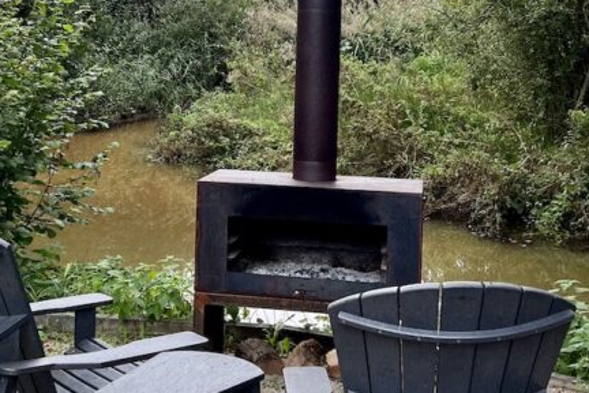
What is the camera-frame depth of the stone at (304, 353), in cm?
394.1
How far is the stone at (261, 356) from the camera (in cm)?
405.3
